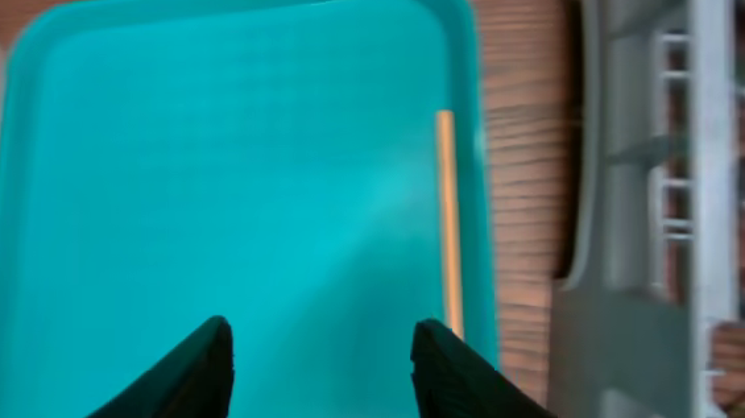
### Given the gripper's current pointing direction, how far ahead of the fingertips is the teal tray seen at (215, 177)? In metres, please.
0.164 m

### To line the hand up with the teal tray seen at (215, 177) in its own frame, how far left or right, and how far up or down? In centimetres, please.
Left: 6.5 cm, down: 3.2 cm

